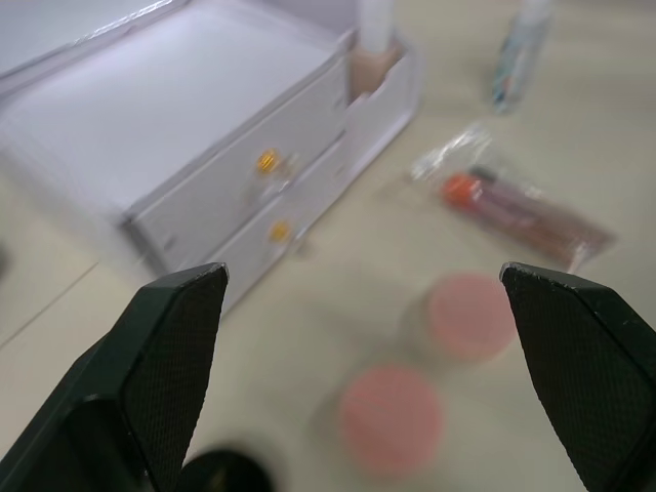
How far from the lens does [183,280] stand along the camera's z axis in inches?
3.20

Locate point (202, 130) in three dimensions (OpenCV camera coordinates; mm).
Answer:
(-65, -58, 209)

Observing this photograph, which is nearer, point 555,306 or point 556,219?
point 555,306

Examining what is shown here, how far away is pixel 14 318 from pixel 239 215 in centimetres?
19.6

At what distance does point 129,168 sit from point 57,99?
0.085 m

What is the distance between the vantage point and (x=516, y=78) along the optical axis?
355 millimetres

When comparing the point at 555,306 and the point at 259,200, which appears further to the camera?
the point at 259,200

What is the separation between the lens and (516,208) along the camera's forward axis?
1.026ft

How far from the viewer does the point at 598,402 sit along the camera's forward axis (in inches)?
2.59

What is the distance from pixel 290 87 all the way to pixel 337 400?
0.179m

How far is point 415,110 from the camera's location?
375 mm

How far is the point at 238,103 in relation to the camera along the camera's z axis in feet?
0.725

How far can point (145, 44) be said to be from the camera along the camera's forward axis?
10.24 inches

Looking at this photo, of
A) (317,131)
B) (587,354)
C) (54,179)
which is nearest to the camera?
(587,354)

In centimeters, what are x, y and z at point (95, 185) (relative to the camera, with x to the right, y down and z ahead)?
(-11.0, -2.7, 19.0)

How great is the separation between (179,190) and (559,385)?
16.2cm

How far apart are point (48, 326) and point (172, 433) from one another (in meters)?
0.268

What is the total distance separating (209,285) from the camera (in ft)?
0.294

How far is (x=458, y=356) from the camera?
0.806 feet

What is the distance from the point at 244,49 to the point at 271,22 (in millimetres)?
28

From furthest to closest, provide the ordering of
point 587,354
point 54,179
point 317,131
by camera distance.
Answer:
point 317,131, point 54,179, point 587,354

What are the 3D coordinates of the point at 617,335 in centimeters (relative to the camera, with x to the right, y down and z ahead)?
(4.6, 1.5, 6.3)

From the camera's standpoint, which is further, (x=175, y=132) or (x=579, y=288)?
(x=175, y=132)
